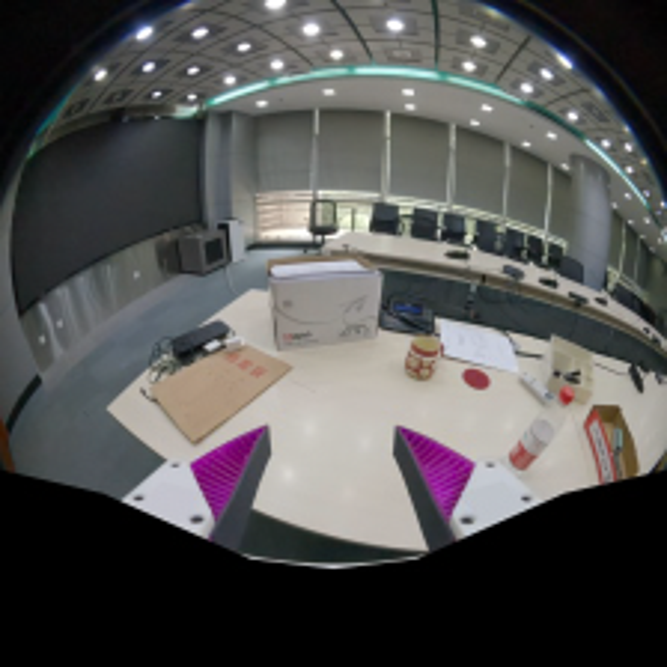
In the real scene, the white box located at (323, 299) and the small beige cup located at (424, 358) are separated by 0.313 m, point to point.
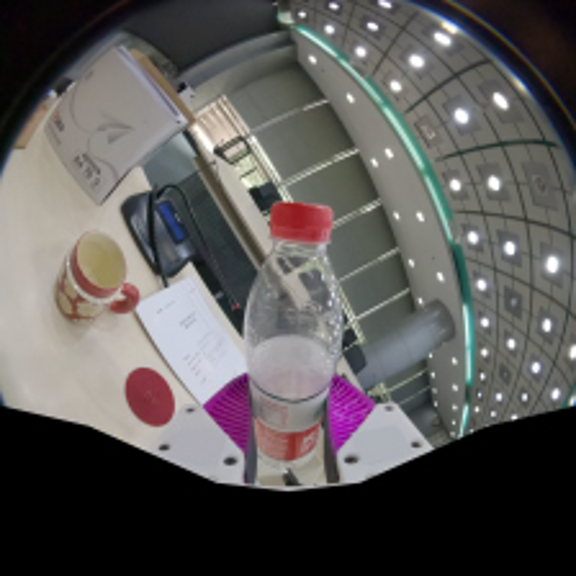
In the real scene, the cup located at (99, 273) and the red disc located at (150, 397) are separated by 0.186 m, point to point.
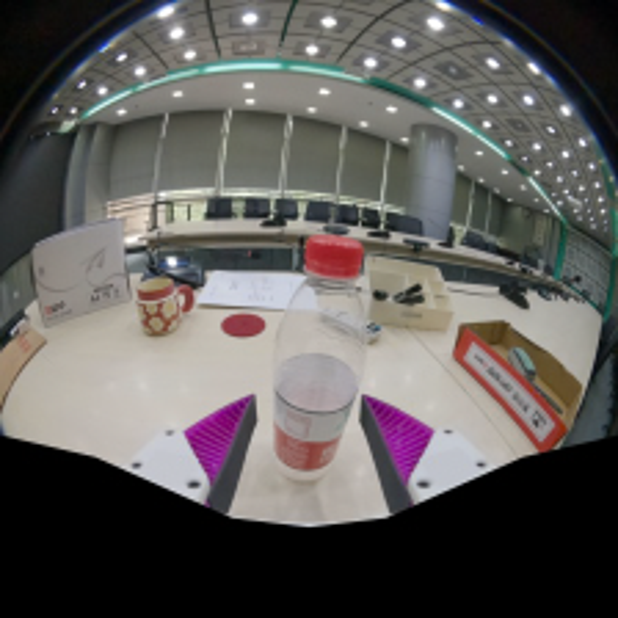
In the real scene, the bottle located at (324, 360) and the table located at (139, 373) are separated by 0.328 m, point to point.
